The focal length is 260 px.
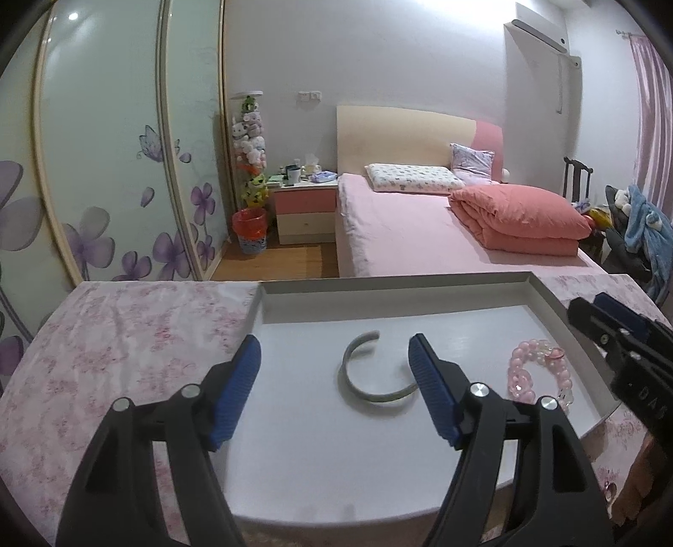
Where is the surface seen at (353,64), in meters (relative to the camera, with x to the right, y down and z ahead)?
(0.125, -1.560, 1.488)

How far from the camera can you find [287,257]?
5.862 feet

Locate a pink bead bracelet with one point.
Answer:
[535, 375]

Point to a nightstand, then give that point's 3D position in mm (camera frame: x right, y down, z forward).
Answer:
[304, 209], at (-221, -445, 1768)

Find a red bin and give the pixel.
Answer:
[249, 231]

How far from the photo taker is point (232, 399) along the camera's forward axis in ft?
0.232

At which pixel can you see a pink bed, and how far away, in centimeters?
(421, 222), 120.7 centimeters

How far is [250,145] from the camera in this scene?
1.615 m

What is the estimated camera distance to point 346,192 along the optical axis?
5.216ft

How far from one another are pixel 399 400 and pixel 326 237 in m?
1.751

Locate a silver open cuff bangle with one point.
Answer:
(371,371)

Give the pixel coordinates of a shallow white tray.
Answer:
(293, 464)

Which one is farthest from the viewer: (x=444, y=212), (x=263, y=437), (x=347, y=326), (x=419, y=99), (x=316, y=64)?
(x=419, y=99)

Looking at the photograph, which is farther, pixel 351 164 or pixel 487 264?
pixel 351 164

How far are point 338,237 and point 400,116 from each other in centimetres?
108.2

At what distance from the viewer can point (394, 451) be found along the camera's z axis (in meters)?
0.140

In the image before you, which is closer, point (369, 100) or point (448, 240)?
point (448, 240)

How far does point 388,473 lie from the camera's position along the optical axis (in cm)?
12.6

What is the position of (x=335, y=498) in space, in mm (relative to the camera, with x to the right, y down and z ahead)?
(0, 135, 113)

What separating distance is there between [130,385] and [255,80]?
6.910ft

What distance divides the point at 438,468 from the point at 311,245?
1.841 meters

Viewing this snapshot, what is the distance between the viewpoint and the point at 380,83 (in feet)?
5.172

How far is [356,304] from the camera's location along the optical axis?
9.99 inches
